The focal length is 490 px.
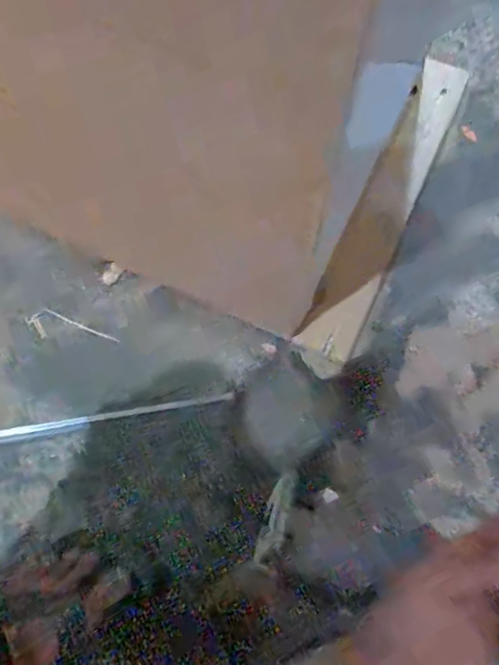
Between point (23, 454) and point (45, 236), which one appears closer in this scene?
point (23, 454)

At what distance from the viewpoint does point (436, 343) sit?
1.987 ft

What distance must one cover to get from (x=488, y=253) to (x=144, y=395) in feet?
1.572

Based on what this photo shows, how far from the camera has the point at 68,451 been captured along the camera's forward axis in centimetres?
58.1

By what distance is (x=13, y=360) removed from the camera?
2.067ft

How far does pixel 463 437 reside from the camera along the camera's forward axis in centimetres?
57.0

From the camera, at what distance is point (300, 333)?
2.009ft

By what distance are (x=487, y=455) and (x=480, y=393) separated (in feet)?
0.237

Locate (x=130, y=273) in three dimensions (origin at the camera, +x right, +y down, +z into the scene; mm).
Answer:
(-154, -77, 643)

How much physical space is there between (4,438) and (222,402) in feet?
0.839

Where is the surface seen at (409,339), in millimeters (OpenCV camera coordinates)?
(197, 8, 609)

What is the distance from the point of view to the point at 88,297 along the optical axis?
2.112 feet

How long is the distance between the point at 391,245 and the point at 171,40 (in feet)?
1.141

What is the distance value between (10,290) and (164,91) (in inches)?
12.36

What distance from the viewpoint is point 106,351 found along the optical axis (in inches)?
25.17

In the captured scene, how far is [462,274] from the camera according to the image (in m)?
0.631

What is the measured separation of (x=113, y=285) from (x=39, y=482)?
254mm

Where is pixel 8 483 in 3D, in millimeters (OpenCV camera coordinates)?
(-276, 174, 568)

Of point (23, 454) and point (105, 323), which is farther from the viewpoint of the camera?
point (105, 323)

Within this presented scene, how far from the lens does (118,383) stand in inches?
24.86
